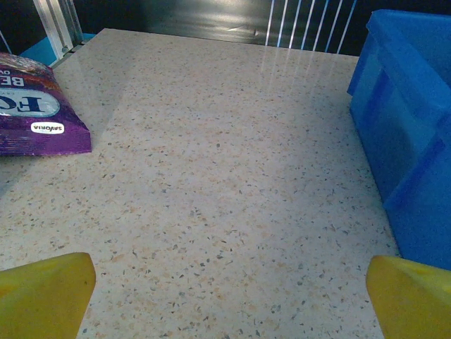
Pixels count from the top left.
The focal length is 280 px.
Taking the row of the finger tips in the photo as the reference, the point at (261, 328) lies below it.
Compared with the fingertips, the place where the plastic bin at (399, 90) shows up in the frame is higher.
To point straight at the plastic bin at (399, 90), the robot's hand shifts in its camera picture up.
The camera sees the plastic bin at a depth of 172mm.
